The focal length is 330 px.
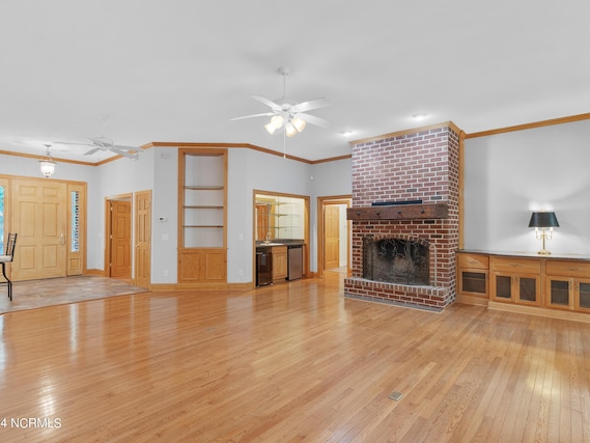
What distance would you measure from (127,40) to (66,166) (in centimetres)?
647

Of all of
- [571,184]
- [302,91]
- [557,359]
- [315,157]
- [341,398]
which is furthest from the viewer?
[315,157]

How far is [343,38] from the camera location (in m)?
2.79

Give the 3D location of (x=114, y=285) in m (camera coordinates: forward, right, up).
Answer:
(6.72, -3.66, -1.31)

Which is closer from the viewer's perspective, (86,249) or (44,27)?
(44,27)

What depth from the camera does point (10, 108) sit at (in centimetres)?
452

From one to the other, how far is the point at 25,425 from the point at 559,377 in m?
3.93

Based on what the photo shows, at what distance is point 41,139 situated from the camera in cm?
613

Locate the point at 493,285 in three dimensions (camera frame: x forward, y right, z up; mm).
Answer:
(4813, 2951, -958)

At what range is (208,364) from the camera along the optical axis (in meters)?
2.96

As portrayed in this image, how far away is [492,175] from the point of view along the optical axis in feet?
17.1

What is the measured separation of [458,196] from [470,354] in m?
3.05

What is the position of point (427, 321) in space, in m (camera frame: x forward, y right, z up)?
(4.26, 1.74, -1.31)

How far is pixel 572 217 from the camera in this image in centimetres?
457

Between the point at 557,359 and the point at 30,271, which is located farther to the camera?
the point at 30,271

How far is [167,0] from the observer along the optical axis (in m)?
2.35

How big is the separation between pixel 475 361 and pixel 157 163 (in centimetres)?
597

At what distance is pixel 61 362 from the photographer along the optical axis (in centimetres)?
303

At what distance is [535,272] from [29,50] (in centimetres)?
635

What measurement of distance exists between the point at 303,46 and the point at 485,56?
5.68 feet

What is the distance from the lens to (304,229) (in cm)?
781

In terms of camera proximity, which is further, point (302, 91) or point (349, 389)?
point (302, 91)

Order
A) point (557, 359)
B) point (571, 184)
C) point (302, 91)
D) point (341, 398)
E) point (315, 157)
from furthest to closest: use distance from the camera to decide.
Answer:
point (315, 157) → point (571, 184) → point (302, 91) → point (557, 359) → point (341, 398)
